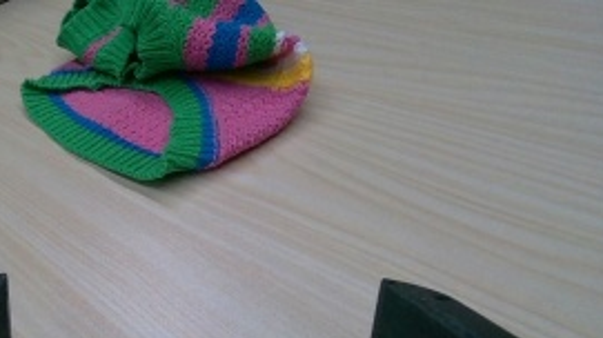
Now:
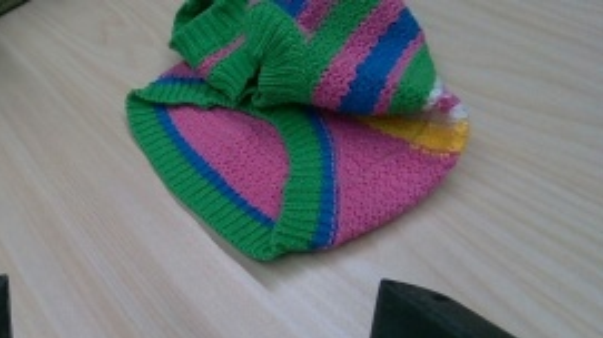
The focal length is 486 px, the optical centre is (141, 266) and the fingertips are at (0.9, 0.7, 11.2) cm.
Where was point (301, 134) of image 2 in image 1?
[181, 93]
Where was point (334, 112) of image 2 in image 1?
[205, 70]
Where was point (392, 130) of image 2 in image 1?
[255, 81]
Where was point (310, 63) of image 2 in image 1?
[177, 23]
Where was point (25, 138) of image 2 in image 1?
out of view
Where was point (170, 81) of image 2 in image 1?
[61, 73]
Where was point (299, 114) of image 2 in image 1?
[177, 81]
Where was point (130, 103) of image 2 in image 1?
[25, 92]
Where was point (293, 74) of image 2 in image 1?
[165, 35]
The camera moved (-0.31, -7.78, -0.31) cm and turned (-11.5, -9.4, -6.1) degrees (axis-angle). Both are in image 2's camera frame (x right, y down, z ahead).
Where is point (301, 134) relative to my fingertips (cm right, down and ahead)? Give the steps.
In image 1: (181, 93)
Lens distortion: small
Without the rotation = (181, 93) rotated by (11.5, 9.4, 6.1) degrees = (298, -24)
Parallax in y = -24 - 134 = -158 px
Pixels from centre = -24 - 266 = -290 px
Depth = (focal length · move down - pixels from centre · move ahead) / parallax = (486 · (-7.78) - (-290) · (-0.31)) / (-158) = (-3781.08 - 89.9) / (-158) = -3870.98 / (-158) = 24.5 cm
Right of the camera = (x - centre x) · depth / focal length = (301 - 141) · 24.5 / 486 = 8.1 cm
Down from the camera = (y - centre y) · depth / focal length = (134 - 266) · 24.5 / 486 = -6.7 cm
Offset = (right, down, depth) - fingertips = (8.1, -6.7, 24.5) - (0.9, 0.7, 11.2) = (7.2, -7.4, 13.3) cm
Between the fingers? no
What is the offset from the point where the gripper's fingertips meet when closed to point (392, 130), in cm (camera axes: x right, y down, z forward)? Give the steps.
In image 1: (255, 81)
Lens distortion: small
Without the rotation = (255, 81) rotated by (11.5, 9.4, 6.1) degrees = (390, -37)
Parallax in y = -37 - 130 = -167 px
Pixels from centre = -37 - 266 = -303 px
Depth = (focal length · move down - pixels from centre · move ahead) / parallax = (486 · (-7.78) - (-303) · (-0.31)) / (-167) = (-3781.08 - 93.93) / (-167) = -3875.01 / (-167) = 23.2 cm
Right of the camera ≈ 12.1 cm
Down from the camera ≈ -6.6 cm
Offset = (right, down, depth) - fingertips = (12.1, -6.6, 23.2) - (0.9, 0.7, 11.2) = (11.2, -7.3, 12.0) cm
Between the fingers? no
